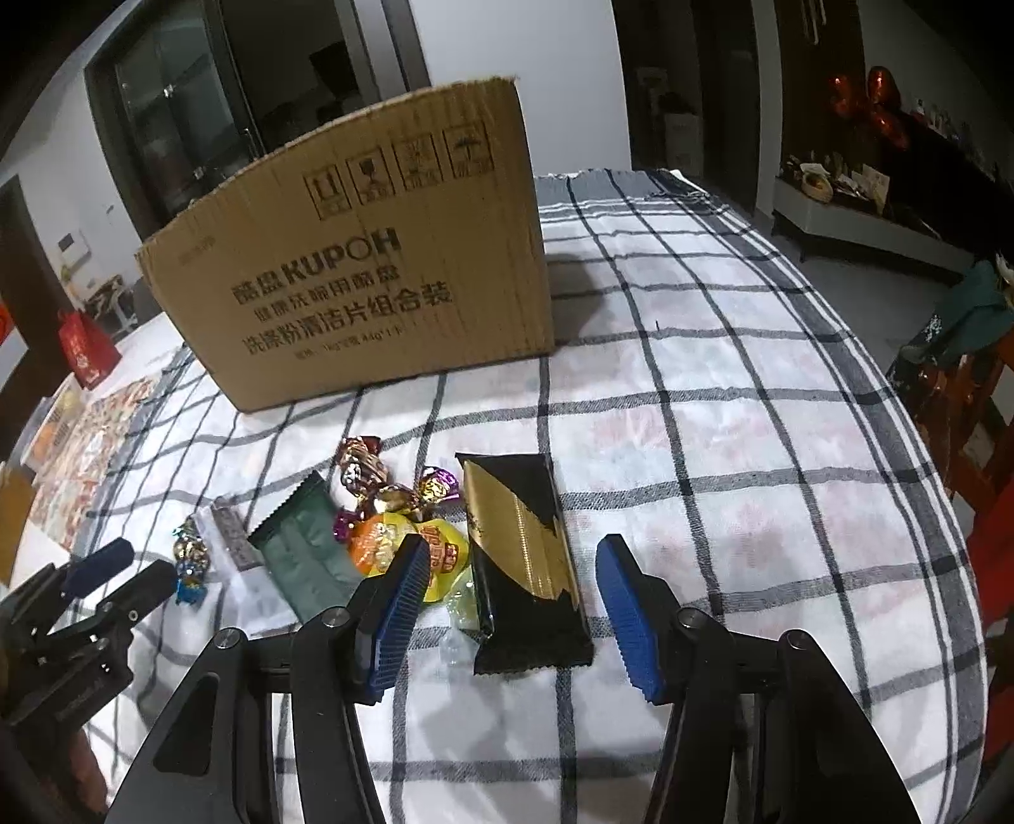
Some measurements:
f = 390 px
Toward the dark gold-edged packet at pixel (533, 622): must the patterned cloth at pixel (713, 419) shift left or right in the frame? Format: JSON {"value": "left"}
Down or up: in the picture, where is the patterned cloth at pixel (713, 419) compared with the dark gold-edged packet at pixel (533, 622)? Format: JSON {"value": "up"}
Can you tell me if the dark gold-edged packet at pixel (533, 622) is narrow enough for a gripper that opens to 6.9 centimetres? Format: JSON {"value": true}
